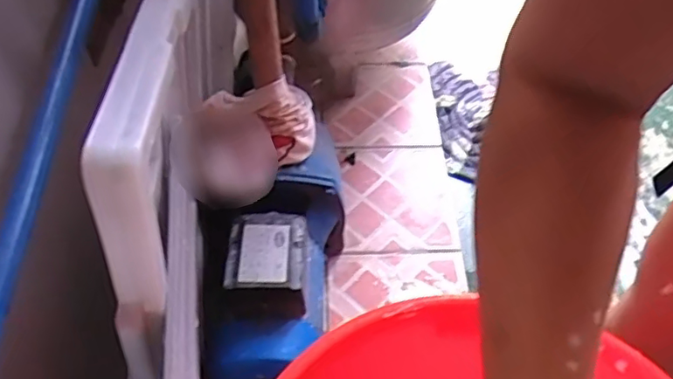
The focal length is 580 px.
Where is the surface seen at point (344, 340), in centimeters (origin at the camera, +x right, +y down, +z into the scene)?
(0.6, 10.8, 41.7)

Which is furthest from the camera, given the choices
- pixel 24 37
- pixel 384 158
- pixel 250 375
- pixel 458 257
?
pixel 384 158

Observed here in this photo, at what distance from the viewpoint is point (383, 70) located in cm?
109.3

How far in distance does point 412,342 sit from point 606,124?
0.790 ft

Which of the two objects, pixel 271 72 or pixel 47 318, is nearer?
pixel 47 318

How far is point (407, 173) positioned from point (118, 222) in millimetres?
623

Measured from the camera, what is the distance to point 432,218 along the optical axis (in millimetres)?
900

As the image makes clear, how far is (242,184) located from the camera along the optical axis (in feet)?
2.279

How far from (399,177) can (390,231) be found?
0.104 meters

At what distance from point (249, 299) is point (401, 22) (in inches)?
21.86

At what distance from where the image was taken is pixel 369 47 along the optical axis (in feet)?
3.145

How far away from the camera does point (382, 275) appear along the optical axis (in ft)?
2.742

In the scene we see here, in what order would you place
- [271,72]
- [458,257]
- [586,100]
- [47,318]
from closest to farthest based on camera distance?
[586,100]
[47,318]
[458,257]
[271,72]

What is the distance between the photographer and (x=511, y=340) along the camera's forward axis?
1.009ft

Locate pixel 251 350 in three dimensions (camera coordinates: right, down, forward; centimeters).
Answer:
(-8.8, 16.6, 59.9)

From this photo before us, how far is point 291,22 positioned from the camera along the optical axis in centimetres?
81.0

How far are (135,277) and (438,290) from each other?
49.2 cm

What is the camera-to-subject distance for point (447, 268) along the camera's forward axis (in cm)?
84.9

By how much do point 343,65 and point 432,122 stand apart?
0.628 feet

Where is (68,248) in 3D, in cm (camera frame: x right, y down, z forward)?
(-25.1, 5.5, 54.6)

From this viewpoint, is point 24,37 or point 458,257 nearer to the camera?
point 24,37

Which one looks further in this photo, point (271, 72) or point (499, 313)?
point (271, 72)

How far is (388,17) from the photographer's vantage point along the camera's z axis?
92.1 centimetres
